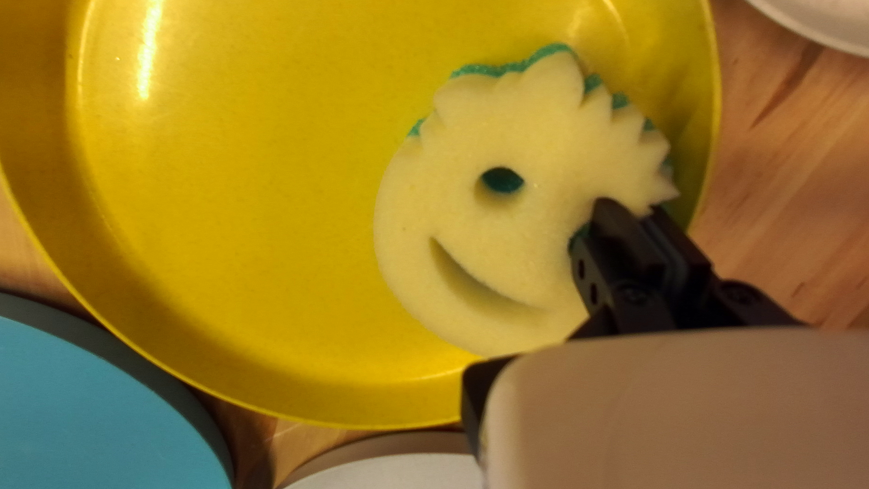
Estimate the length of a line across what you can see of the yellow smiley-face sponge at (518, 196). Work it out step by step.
Real size ~ 9.6 cm
Edge pixels: (424, 325), (602, 81)
Size in the image = sqrt((602 - 424)**2 + (325 - 81)**2) = 302 px
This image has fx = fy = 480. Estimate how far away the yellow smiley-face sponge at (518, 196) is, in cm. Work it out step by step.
Distance from the camera = focal length * real size / size in the image = 480 * 9.6 / 302 = 15.3 cm
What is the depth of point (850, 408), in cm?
6.6
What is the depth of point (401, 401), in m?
0.24
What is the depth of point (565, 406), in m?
0.07
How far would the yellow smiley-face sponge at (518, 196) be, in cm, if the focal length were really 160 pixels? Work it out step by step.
Distance from the camera = focal length * real size / size in the image = 160 * 9.6 / 302 = 5.1 cm
